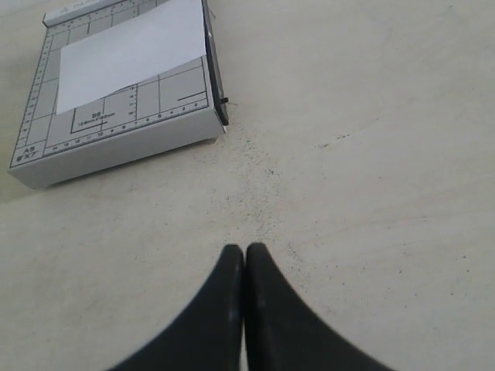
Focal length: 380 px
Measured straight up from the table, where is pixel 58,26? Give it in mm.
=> 37 millimetres
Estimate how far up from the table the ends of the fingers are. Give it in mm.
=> 118 millimetres
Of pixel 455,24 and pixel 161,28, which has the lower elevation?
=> Pixel 455,24
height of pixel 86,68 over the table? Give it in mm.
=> 36 millimetres
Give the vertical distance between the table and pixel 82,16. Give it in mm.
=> 37 millimetres
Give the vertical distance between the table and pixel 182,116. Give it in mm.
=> 37 millimetres
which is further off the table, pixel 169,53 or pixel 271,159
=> Pixel 169,53
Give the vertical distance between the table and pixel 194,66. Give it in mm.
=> 37 millimetres
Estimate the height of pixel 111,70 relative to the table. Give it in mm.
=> 36 millimetres
